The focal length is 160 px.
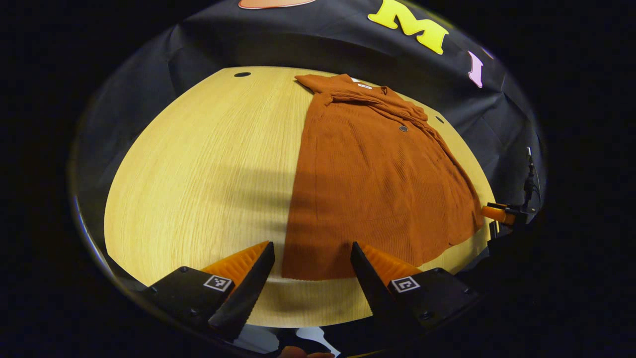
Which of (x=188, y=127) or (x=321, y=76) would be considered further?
(x=321, y=76)

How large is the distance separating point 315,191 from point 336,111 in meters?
0.209

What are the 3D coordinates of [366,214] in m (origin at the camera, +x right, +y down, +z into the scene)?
(0.058, 0.042, 0.175)

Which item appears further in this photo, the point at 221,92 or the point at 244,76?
the point at 244,76

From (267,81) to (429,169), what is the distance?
0.459 m

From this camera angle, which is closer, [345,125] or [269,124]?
[269,124]

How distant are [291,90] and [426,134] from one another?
0.370 meters

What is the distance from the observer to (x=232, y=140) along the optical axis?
0.198 metres

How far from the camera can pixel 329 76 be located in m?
0.438

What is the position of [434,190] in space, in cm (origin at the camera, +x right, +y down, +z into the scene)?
(20.1, 1.4, 21.8)

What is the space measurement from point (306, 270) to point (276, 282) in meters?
0.033

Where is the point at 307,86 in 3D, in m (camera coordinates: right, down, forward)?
(-0.022, -0.265, 0.319)

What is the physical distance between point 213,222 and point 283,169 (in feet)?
0.354

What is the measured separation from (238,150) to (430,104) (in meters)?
0.875

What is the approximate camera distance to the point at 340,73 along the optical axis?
1.541ft

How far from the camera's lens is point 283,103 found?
274 mm

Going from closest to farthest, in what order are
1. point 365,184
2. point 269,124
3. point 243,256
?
point 243,256 → point 365,184 → point 269,124

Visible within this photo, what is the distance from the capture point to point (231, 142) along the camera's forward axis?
0.196 meters

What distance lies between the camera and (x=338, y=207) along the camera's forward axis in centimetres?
17.4

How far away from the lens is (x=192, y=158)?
16.9cm

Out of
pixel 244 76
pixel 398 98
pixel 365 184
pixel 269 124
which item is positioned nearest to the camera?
pixel 365 184

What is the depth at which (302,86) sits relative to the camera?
1.115ft

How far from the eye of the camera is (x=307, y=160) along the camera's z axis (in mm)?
203
